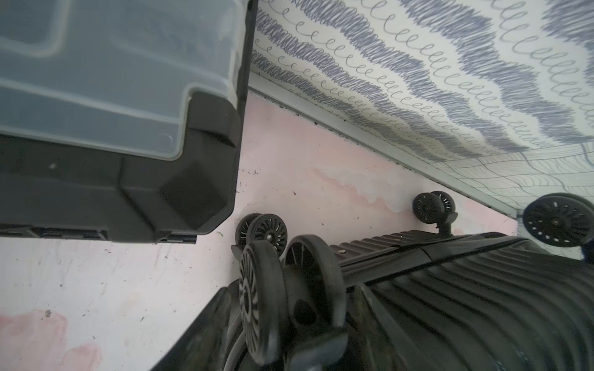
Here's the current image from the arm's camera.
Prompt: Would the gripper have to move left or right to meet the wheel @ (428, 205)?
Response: Right.

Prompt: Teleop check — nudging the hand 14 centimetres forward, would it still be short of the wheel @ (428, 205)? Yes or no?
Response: Yes

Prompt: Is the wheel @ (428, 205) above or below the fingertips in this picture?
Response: Above.

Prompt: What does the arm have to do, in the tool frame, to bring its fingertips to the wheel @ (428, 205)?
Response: 23.8 centimetres right, 11.4 centimetres down and 25.0 centimetres forward.

